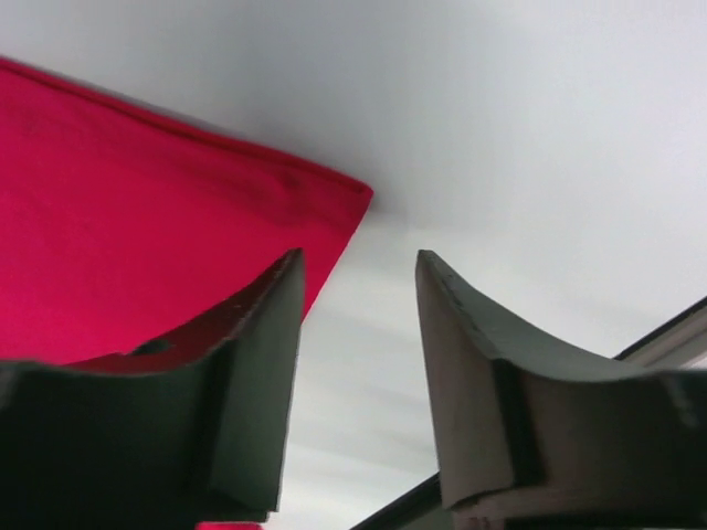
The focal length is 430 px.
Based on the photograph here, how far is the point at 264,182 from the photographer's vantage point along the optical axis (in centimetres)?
17.8

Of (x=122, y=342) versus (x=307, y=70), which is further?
(x=122, y=342)

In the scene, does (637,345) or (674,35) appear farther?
(637,345)

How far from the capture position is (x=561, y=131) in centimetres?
15.7

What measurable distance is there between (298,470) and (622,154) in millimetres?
249

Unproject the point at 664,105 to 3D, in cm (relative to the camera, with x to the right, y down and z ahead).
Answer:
(10.4, -5.2, 15.0)

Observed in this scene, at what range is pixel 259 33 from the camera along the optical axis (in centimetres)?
14.9

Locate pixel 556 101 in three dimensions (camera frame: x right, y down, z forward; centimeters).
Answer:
(6.8, -5.5, 15.2)

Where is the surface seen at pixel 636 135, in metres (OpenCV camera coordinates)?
(0.098, -0.044, 0.156)

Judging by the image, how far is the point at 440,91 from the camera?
154 mm

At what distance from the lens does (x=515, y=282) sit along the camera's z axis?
192mm

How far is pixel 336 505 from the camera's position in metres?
0.298

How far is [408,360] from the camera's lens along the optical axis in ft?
0.724

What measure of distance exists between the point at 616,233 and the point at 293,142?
0.133 m

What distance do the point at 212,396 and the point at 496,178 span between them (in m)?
0.134

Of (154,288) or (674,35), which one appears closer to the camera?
(674,35)

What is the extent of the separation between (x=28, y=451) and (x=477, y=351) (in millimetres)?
63

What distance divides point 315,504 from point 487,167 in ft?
0.837

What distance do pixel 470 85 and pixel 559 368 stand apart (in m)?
0.116

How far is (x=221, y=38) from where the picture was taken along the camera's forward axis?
15.1 centimetres

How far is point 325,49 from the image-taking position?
0.492ft
